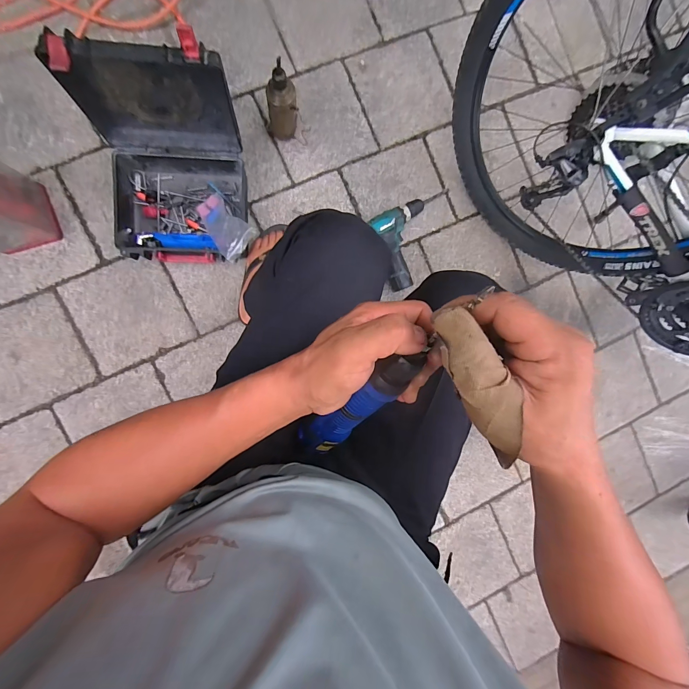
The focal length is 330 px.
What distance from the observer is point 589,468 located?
22.3 cm

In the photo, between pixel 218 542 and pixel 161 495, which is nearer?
pixel 218 542

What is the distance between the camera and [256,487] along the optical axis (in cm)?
31.4

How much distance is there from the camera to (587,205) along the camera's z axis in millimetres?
951

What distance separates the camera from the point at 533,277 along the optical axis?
946 mm

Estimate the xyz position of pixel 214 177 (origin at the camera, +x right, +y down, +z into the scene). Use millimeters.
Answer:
(-314, -404, 806)

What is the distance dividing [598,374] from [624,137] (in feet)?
2.226

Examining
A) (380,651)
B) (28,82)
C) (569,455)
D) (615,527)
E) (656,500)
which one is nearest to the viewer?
(380,651)

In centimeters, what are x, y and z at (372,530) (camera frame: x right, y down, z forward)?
(2.5, 16.7, 30.0)

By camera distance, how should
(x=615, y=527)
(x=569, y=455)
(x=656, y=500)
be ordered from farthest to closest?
1. (x=656, y=500)
2. (x=615, y=527)
3. (x=569, y=455)

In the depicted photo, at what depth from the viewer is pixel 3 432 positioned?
0.774 meters

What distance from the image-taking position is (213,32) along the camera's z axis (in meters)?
0.808

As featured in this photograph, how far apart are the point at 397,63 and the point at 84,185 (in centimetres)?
83.7

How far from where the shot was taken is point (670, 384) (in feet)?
3.306

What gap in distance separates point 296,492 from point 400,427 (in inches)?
6.35

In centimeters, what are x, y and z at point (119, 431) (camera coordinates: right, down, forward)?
(-18.3, 7.1, 27.1)

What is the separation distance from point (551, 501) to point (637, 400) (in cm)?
102.8

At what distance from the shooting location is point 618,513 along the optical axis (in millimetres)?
242

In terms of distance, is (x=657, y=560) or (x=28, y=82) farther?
(x=657, y=560)

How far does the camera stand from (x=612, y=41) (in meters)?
0.899

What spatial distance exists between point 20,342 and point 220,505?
0.822 metres

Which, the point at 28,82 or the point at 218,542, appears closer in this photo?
the point at 218,542

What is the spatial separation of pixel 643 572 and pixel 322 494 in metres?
0.260
